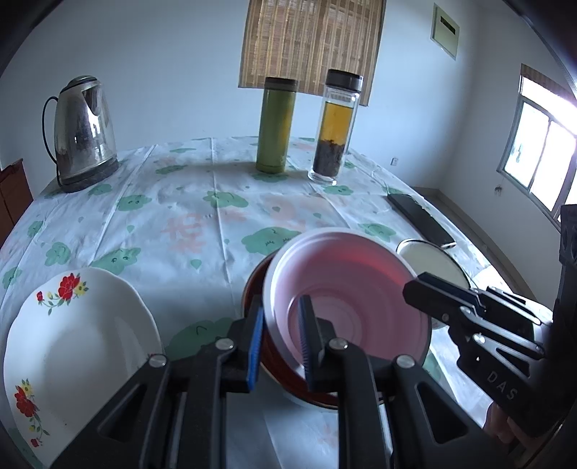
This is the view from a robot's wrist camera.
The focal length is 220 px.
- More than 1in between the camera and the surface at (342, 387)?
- yes
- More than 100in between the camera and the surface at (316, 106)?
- no
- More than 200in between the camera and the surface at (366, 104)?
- no
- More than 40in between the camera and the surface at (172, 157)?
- no
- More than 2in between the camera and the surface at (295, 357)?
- yes
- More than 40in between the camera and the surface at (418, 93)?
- yes
